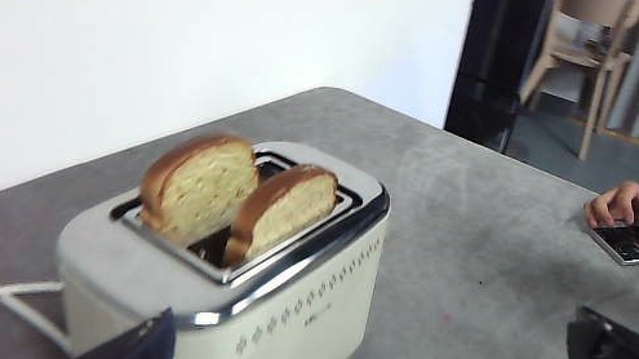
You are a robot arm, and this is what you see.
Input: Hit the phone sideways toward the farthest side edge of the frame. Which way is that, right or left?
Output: left
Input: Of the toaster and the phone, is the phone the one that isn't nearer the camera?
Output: yes
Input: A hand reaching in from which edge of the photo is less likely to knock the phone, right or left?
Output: left
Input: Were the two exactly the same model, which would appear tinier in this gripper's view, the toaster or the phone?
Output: the phone
